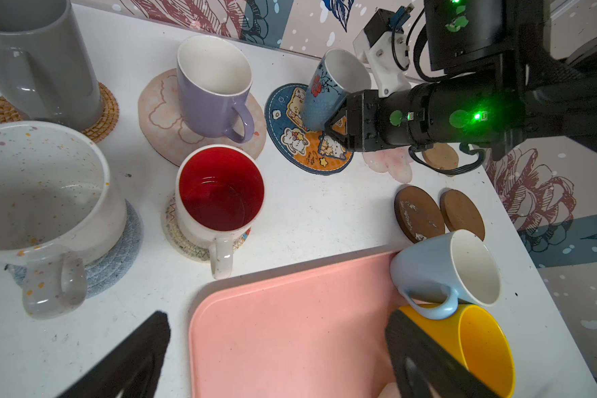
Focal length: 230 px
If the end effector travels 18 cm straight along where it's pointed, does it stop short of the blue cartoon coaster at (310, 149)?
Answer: yes
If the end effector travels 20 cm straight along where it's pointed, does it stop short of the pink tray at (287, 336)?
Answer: no
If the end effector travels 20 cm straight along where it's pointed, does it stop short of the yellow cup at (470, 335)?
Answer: no
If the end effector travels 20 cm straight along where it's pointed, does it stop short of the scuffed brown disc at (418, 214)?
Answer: yes
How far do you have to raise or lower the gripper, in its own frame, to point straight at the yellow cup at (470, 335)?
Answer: 18.3 cm down
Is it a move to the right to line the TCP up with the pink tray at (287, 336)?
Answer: yes
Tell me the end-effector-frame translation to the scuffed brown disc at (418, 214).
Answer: 25.8 cm to the right, 13.5 cm down and 28.8 cm forward
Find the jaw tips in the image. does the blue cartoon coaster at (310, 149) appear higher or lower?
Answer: Higher
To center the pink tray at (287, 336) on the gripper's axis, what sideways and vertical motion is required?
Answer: 1.3 cm to the right and 17.2 cm down
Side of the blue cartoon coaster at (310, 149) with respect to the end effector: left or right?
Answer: Right!
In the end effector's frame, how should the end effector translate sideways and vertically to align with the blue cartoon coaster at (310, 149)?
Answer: 5.8 cm to the right and 2.8 cm down
